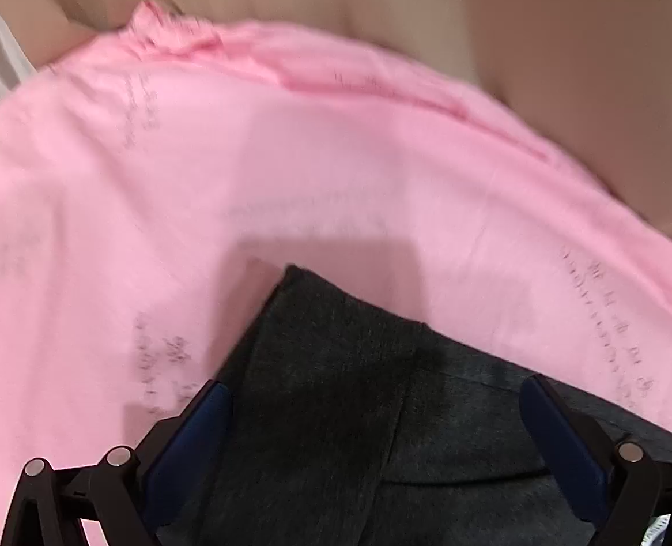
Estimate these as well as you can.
Prompt: Nearer to camera: the pink sheet near [317, 171], or point [504, 514]? Answer in a sentence.
Response: Looking at the pink sheet near [317, 171] and point [504, 514], the camera sits closer to point [504, 514].

Prompt: Work out how far point [204, 355] is from the pink sheet near [317, 171]. Answer in a sentence.
Response: The distance of point [204, 355] from the pink sheet near [317, 171] is about 10.1 centimetres.

Prompt: Looking at this photo, is point [204, 355] or point [572, 454] farther from where the picture was taken? Answer in a sentence.
Response: Of point [204, 355] and point [572, 454], the one with the larger depth is point [204, 355].

Prompt: which one closer to camera, point [636, 225] or point [400, 342]? Answer in a sentence.
Response: In this photo, of point [636, 225] and point [400, 342], the one closer to the camera is point [400, 342].

Prompt: How far off is the dark pants near [351, 420] from whoever took this picture? Answer in a sentence.
Response: From where the picture was taken, the dark pants near [351, 420] are about 11.1 centimetres away.

Prompt: Estimate the distance that separates point [306, 334] and point [504, 514]. Tell me briefly.
Response: The 3D distance between point [306, 334] and point [504, 514] comes to 9.9 centimetres.

Prompt: distance camera point [245, 543]
Tell me briefly.
Response: The distance from the camera to point [245, 543] is 8.8 centimetres.

